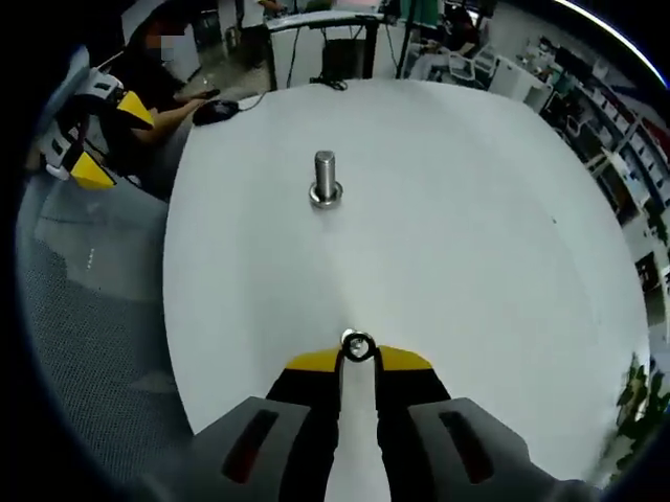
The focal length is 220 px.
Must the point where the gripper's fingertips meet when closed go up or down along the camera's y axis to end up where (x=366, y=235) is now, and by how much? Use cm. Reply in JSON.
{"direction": "up", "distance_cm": 6.9}

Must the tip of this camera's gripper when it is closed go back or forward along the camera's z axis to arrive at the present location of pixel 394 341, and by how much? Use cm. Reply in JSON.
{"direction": "forward", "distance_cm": 5.5}

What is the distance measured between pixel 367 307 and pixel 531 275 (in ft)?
0.732

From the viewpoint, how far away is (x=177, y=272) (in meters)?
0.197

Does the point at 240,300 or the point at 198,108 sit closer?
the point at 240,300

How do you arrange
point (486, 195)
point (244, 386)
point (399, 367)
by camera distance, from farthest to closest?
point (486, 195)
point (244, 386)
point (399, 367)

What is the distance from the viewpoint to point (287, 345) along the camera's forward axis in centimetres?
17.6

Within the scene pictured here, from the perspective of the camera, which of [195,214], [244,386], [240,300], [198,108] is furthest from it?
[198,108]

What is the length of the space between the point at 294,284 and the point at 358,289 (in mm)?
60

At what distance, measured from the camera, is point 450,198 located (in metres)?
0.259

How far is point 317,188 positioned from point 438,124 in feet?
0.936

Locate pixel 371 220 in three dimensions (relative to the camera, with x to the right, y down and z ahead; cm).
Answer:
(2.3, -3.2, 23.7)

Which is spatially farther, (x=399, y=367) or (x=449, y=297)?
(x=449, y=297)

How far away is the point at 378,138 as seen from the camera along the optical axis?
0.998ft

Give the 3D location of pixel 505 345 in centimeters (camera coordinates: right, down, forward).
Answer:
(16.8, 10.5, 18.0)

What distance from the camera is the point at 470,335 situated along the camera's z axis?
0.186 metres

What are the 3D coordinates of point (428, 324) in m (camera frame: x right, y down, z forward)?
(0.074, 0.071, 0.190)

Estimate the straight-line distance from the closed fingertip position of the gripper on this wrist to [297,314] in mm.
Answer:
85

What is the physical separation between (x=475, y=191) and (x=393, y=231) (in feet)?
0.493

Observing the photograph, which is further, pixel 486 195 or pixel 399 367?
pixel 486 195

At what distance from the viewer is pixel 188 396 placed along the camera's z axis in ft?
0.457

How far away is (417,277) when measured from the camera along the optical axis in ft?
0.691

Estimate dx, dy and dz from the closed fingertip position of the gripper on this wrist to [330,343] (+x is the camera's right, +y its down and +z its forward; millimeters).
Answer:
(-28, 27, 52)

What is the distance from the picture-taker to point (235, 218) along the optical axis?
0.759 feet

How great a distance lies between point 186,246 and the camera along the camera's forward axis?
212 millimetres

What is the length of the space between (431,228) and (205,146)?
1.246ft

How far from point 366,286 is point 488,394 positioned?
0.177 metres
